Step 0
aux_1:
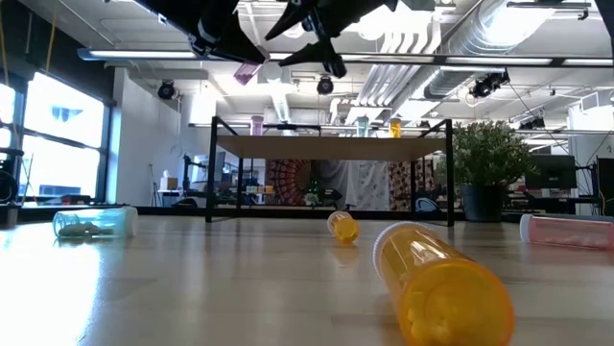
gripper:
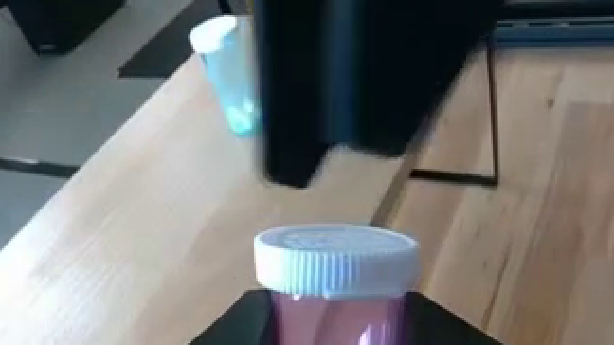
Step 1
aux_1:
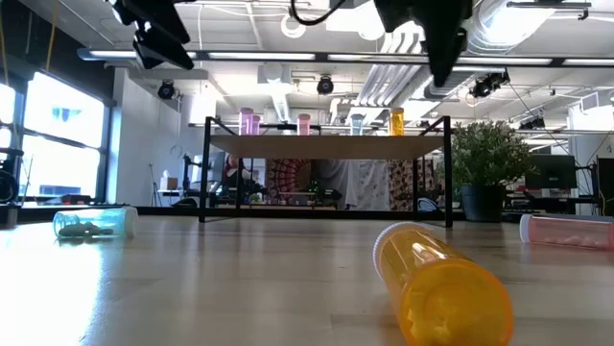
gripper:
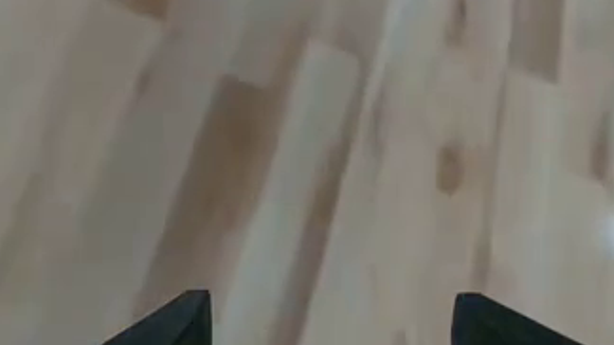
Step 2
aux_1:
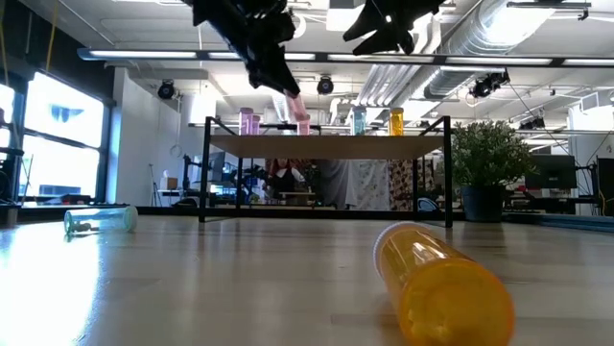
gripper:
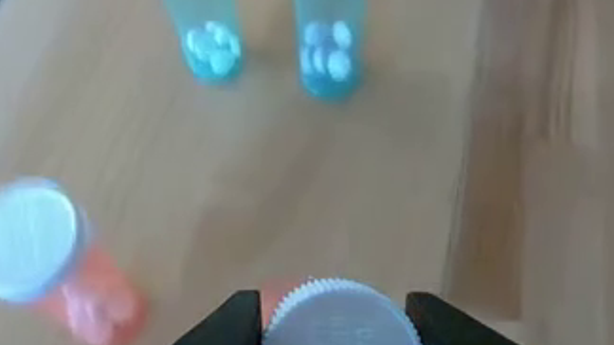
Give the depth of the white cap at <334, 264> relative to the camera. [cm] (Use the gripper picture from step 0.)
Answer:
10.0 centimeters
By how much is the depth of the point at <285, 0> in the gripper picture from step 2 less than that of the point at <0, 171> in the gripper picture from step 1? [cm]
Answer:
6.1 centimeters
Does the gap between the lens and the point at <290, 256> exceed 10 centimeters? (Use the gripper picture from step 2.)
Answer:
yes
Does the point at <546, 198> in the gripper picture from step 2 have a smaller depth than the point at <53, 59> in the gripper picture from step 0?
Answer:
yes
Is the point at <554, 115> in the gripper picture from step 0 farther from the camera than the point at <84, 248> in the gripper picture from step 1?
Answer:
yes
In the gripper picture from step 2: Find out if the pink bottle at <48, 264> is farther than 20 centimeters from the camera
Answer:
no
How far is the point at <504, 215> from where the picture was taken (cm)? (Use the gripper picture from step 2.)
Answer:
36.4 centimeters
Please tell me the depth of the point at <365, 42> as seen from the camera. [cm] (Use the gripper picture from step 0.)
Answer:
8.5 centimeters
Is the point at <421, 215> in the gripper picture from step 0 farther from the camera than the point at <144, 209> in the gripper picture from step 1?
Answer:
yes
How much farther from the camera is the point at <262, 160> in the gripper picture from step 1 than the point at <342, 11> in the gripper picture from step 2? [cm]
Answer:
16.3 centimeters
